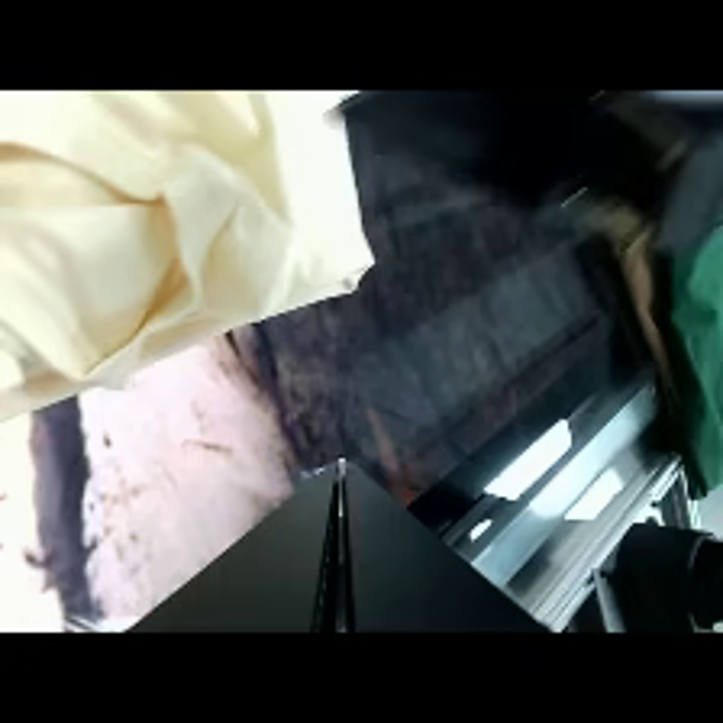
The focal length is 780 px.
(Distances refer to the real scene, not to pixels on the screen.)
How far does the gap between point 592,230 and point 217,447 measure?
49.6 centimetres

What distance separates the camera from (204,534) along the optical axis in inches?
17.97

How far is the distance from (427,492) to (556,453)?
19.0cm

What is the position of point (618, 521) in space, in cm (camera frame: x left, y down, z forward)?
(-28.9, 15.2, 79.8)

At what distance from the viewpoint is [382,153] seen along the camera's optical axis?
0.567 meters

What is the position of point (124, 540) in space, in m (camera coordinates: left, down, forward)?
(0.115, 0.090, 0.420)

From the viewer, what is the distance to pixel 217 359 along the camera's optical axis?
1.523 feet

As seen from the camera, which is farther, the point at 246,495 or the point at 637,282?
the point at 637,282

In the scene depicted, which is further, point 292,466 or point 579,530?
point 579,530

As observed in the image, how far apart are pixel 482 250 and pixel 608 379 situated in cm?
24.5

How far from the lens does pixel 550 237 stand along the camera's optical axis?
0.729m

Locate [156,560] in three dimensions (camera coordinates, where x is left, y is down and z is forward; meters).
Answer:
(0.101, 0.104, 0.434)

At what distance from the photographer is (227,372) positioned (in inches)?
18.48

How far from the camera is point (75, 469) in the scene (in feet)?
1.319

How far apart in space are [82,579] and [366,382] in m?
0.238

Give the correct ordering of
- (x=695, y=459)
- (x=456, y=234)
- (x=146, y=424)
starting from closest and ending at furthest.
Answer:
(x=146, y=424) < (x=456, y=234) < (x=695, y=459)

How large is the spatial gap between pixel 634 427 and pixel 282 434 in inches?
19.43

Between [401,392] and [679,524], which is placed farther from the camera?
[679,524]

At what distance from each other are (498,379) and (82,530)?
38.7 cm

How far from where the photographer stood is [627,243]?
2.637 feet

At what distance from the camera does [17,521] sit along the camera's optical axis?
38.1cm

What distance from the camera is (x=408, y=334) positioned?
0.587 m

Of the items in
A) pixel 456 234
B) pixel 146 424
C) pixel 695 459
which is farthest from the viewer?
pixel 695 459
